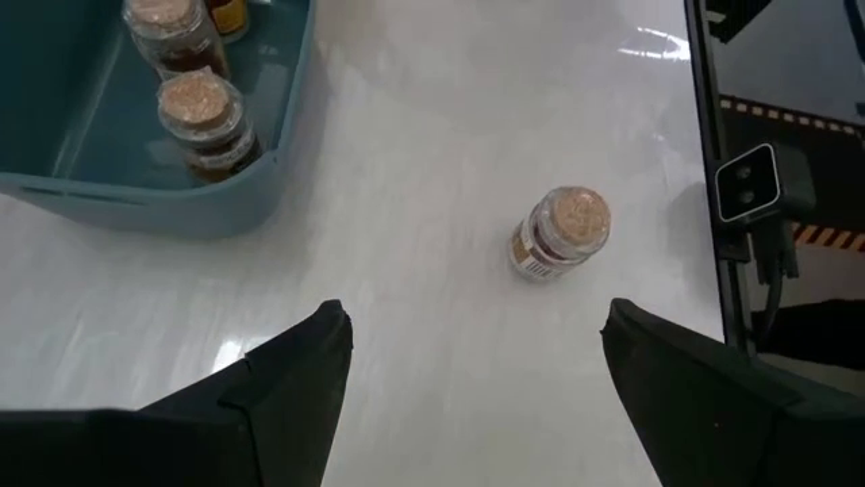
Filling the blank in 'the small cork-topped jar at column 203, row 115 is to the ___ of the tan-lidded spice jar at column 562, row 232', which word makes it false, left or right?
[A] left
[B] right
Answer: [B]
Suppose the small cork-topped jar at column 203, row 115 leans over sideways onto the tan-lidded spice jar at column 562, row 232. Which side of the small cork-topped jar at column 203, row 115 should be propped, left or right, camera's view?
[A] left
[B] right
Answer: [B]
